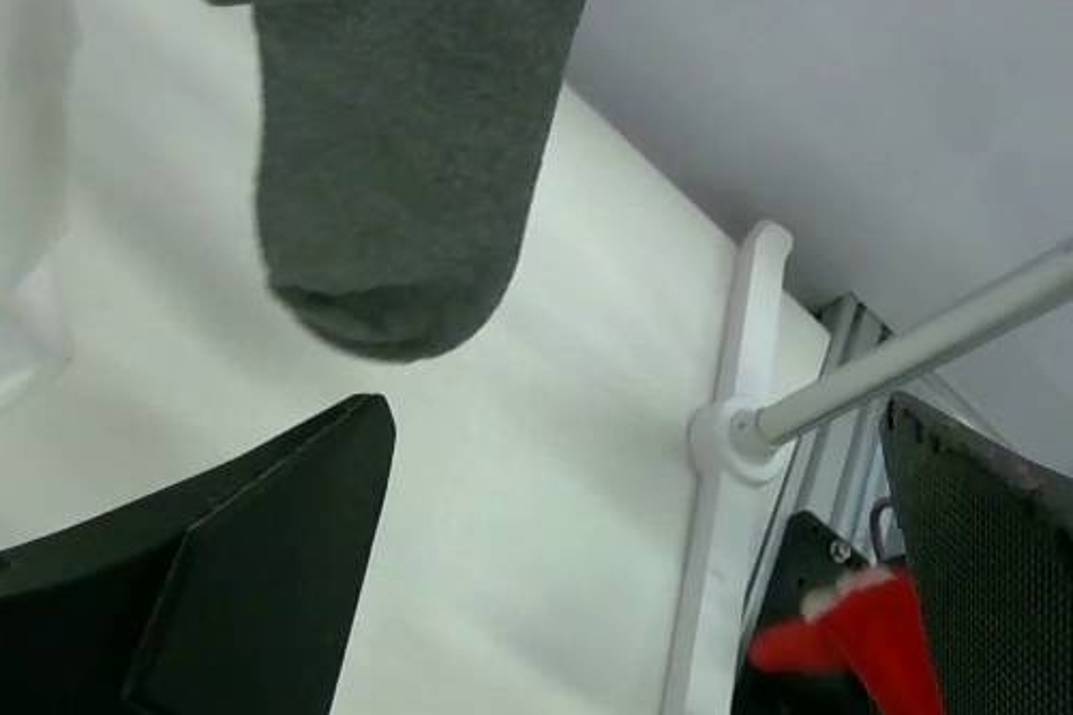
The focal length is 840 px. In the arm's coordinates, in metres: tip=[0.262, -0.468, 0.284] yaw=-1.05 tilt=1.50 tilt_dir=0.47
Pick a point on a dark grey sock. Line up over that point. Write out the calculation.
Dark grey sock: at (412, 242)
Where the gripper would land: (261, 670)
Offset right in the image ~ -0.019 m, after correcting for the viewing angle (in raw pixels, the point is right of the landing spot)
Offset up in the image ~ 0.093 m
Image right, in the arm's axes = (cos(yaw), sin(yaw)) = (cos(-1.05), sin(-1.05)) = (0.498, -0.867)
Image up, in the arm's axes = (-sin(yaw), cos(yaw)) = (0.867, 0.498)
Move = offset right * image right + offset up * image up = -0.019 * (0.498, -0.867) + 0.093 * (0.867, 0.498) = (0.071, 0.063) m
Target = tip + move = (0.262, -0.468) + (0.071, 0.063) = (0.333, -0.405) m
Distance to move = sqrt(0.071**2 + 0.063**2) = 0.095 m
Lined up to begin with (within 0.02 m)? 0.095 >= 0.02, so no
